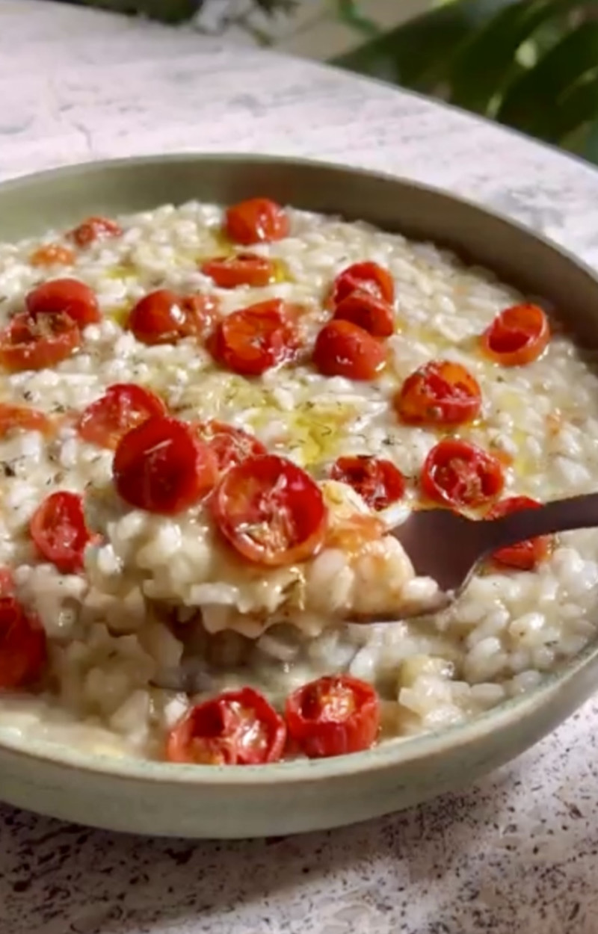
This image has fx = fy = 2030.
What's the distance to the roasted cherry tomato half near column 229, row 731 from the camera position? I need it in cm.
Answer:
44.4 centimeters
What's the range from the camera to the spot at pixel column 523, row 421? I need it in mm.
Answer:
546 millimeters
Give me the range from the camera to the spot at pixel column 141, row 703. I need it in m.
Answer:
0.455 meters
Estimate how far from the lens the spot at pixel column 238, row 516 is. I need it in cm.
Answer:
44.5 centimeters
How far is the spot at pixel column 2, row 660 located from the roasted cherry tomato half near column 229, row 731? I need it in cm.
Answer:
5.7 centimeters
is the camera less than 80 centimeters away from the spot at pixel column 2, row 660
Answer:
Yep
